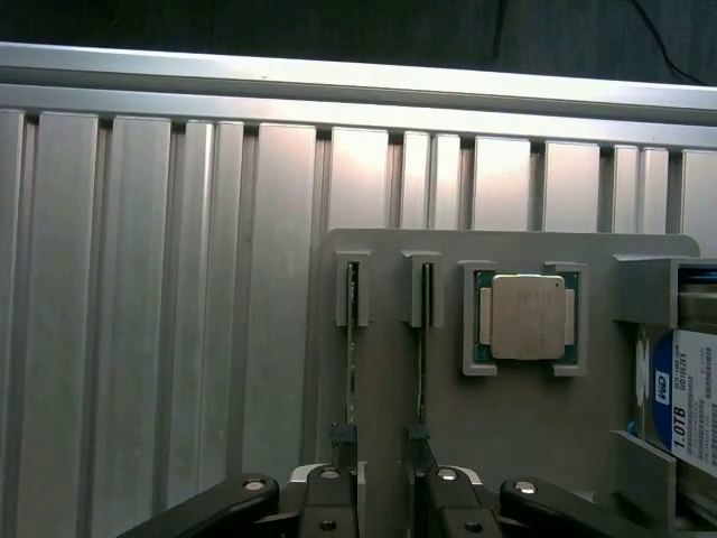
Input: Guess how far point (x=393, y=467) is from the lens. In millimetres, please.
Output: In camera coordinates, point (x=393, y=467) has a depth of 231 millimetres.
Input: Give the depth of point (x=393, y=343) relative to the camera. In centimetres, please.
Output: From the lens, point (x=393, y=343) is about 23.4 centimetres away.
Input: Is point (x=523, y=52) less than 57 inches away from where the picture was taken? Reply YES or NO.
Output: YES.
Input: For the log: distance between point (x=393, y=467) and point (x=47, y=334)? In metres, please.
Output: The straight-line distance between point (x=393, y=467) and point (x=47, y=334) is 0.199 metres.
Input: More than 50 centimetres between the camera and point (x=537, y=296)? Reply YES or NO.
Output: NO.
